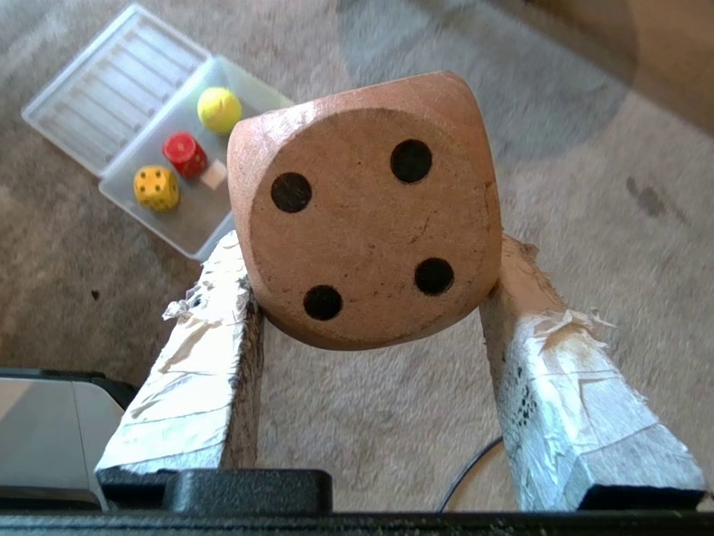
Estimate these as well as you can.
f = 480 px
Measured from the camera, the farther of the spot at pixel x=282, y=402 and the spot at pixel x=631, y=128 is the spot at pixel x=631, y=128.
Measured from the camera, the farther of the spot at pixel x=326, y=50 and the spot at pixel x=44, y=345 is the spot at pixel x=326, y=50.
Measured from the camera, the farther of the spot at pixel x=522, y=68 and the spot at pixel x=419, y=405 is the spot at pixel x=522, y=68.
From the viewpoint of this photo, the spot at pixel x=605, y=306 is 0.725 m away.
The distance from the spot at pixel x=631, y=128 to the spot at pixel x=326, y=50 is 0.519 m.
